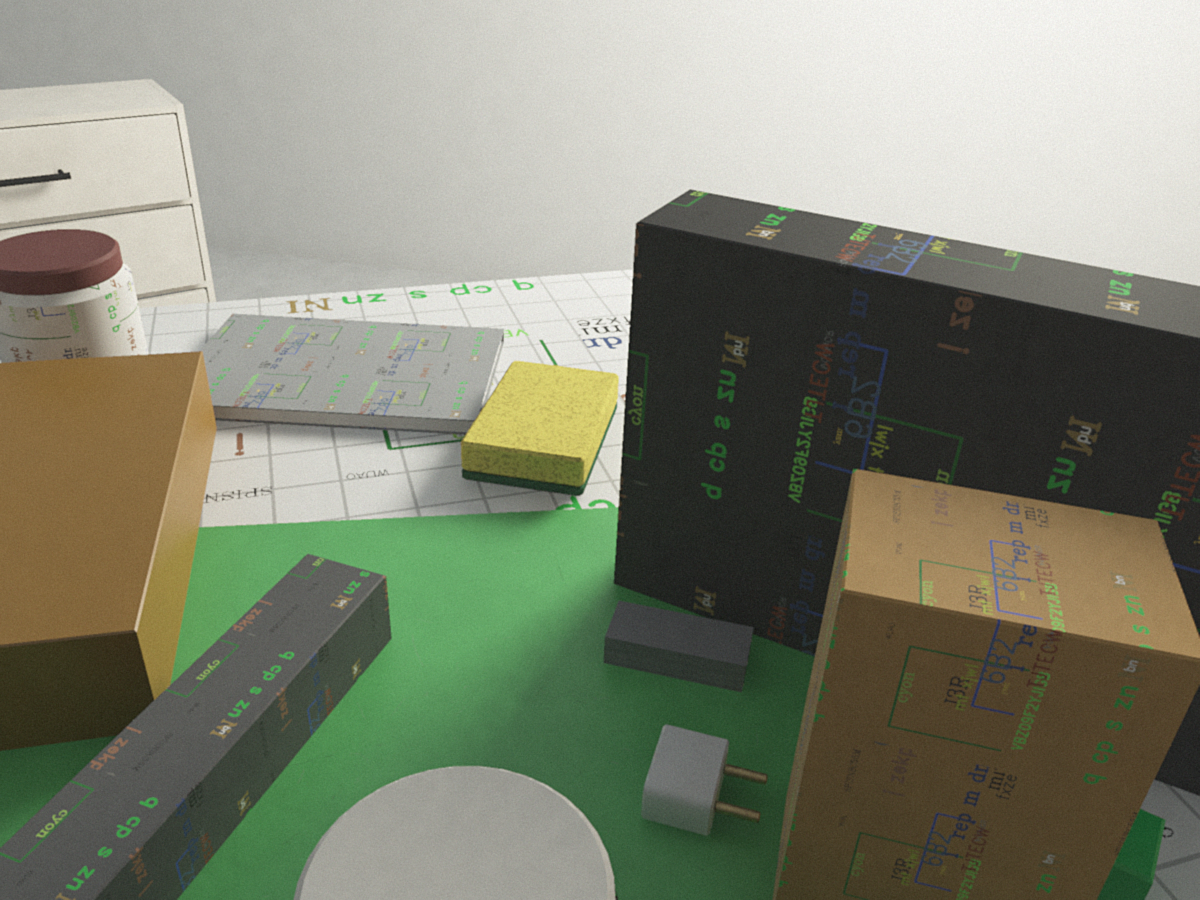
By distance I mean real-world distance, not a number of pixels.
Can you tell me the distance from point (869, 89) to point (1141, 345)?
2505mm

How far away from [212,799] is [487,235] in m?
2.801

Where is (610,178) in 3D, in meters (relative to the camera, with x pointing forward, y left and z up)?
(2.881, -0.030, 0.777)

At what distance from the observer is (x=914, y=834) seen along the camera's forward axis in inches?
12.08

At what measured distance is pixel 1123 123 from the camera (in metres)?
2.544

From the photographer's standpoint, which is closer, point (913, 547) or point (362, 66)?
point (913, 547)

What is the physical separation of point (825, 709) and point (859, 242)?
198 mm

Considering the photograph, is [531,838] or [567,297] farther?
[567,297]

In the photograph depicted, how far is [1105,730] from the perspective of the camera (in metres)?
0.269

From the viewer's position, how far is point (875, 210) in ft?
9.110

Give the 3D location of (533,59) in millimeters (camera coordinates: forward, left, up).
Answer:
(2757, 182, 1069)

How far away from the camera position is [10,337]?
0.597 meters

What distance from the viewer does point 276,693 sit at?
0.388 meters

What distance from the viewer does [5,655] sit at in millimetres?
384

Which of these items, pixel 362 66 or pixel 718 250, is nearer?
pixel 718 250

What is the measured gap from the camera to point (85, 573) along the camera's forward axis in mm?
419

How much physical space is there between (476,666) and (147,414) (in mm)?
229
